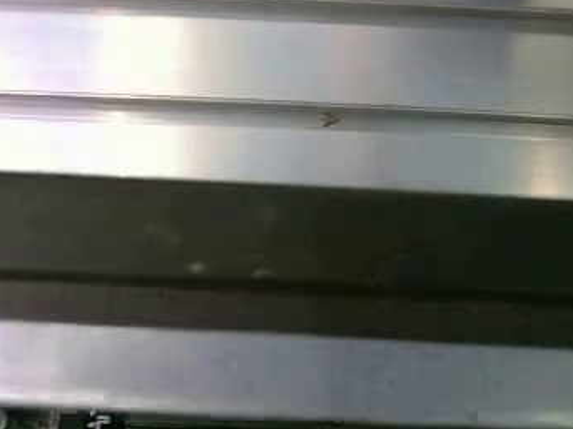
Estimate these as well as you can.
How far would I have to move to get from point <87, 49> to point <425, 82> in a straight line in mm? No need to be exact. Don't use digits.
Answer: one hundred twenty-two millimetres
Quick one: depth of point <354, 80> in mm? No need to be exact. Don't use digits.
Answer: two hundred forty-six millimetres
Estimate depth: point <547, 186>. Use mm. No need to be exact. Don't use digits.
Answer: two hundred forty millimetres
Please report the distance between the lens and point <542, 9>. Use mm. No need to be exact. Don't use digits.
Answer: two hundred fifty millimetres
